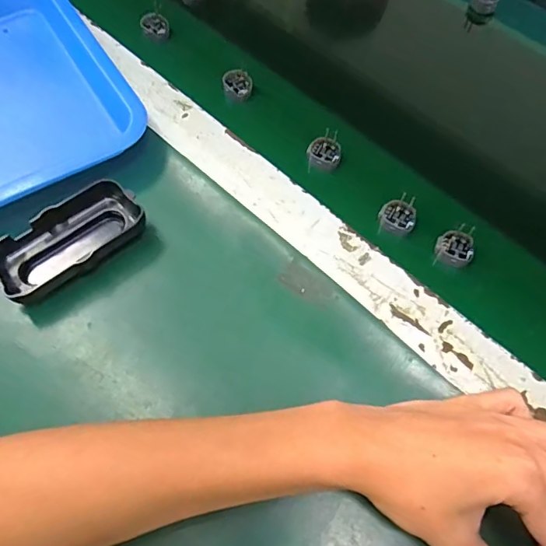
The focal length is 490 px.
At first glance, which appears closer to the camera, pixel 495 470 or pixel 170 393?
pixel 495 470

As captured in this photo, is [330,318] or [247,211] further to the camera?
[247,211]

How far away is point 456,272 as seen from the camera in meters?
0.397

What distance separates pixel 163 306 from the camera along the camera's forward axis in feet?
1.162

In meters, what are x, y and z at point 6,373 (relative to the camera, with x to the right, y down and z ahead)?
(-0.181, 0.068, 0.330)

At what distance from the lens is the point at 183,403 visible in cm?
32.7

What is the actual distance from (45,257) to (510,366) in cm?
34.9

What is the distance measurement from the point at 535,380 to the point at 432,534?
13.9cm

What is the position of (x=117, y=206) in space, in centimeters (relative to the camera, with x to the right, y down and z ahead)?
(-12.3, -5.3, 38.5)

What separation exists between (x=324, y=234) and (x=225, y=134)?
133mm

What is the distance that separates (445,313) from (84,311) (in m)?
0.264

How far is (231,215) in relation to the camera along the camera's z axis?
38.8 centimetres

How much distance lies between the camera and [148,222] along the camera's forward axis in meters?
0.383

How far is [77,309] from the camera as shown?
357 millimetres

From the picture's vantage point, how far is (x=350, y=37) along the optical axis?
106.6 centimetres

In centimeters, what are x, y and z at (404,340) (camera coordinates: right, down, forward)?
(9.3, 4.8, 34.7)

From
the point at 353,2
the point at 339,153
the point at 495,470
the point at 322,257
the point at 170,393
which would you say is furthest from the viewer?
the point at 353,2

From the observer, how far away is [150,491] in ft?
0.827

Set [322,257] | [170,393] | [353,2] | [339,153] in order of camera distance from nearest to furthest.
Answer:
[170,393] < [322,257] < [339,153] < [353,2]

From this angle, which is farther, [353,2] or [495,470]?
[353,2]

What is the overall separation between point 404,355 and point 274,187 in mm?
171

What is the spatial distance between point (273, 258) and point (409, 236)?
4.78 inches

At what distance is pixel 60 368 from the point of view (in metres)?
0.331
